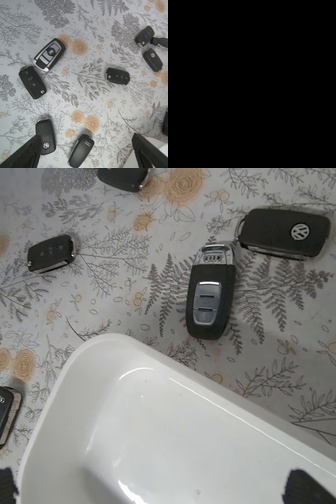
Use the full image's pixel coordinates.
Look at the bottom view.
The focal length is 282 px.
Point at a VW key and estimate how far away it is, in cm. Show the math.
Pixel: (284, 233)
Opposite edges: (280, 256), (287, 209)
Size in the image = √((287 − 280)² + (256 − 209)²) = 48 px
Actual size ≈ 3.6 cm
Depth = focal length × actual size / size in the image = 282 × 3.6 / 48 = 21.2 cm
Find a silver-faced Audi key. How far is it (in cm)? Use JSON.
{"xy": [209, 300], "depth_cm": 23.8}
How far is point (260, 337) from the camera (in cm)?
22.8
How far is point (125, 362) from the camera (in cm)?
26.2
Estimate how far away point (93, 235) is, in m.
0.333
